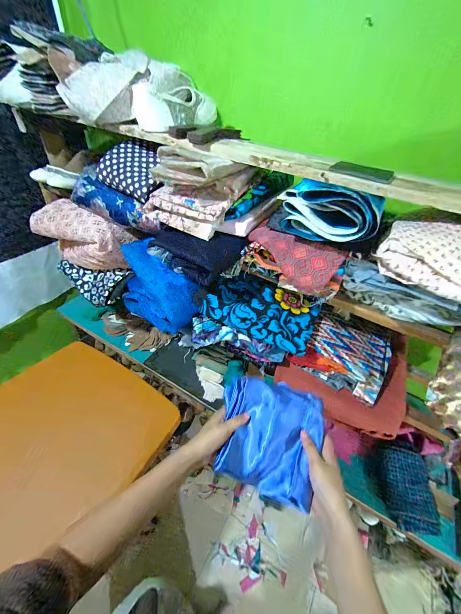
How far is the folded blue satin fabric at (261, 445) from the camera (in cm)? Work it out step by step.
Edge pixels: (284, 384), (262, 498)
Physical size ≈ 20.0 cm
Size in pixels = √((284 - 262)² + (498 - 384)²) = 116 px
Focal length ≈ 250 px
Depth = focal length · physical size / size in pixels = 250 · 20.0 / 116 = 43.1 cm
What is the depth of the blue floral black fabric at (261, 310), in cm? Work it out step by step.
Edge pixels: (209, 291), (311, 335)
Physical size ≈ 27.3 cm
Size in pixels = √((311 - 209)² + (335 - 291)²) = 111 px
Depth = focal length · physical size / size in pixels = 250 · 27.3 / 111 = 61.5 cm
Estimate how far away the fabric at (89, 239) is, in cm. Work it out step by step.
Edge pixels: (30, 217), (129, 266)
Physical size ≈ 33.4 cm
Size in pixels = √((129 - 30)² + (266 - 217)²) = 110 px
Depth = focal length · physical size / size in pixels = 250 · 33.4 / 110 = 75.9 cm
